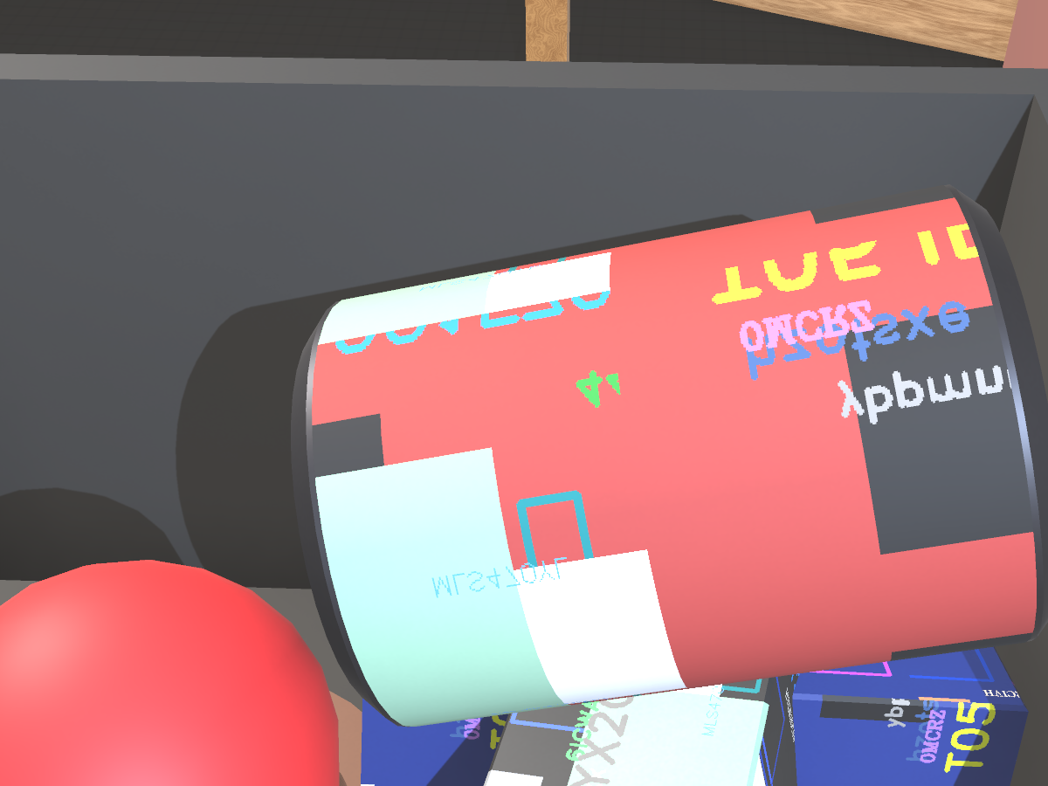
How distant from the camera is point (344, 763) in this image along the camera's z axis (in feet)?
1.147

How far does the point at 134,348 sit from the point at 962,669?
0.703ft

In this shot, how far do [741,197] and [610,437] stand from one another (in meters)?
0.137

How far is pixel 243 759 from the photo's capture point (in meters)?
0.185

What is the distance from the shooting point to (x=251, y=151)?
0.325 m

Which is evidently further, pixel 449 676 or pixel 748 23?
pixel 748 23

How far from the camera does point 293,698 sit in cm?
19.6

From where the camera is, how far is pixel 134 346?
365mm

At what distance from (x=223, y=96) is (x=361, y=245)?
0.158 ft

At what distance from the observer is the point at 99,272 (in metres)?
0.350

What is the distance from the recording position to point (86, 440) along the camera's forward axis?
1.273 ft

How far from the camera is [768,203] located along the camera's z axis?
0.328 meters

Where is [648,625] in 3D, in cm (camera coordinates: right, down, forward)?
(1.8, 3.4, 21.1)

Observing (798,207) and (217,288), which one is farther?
(217,288)

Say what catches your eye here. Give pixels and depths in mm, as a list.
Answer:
- can [678,463]: 203 mm

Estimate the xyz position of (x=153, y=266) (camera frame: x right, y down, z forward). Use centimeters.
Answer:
(-9.0, -3.1, 34.8)

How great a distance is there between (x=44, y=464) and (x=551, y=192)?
167 mm

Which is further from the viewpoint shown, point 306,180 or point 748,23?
point 748,23
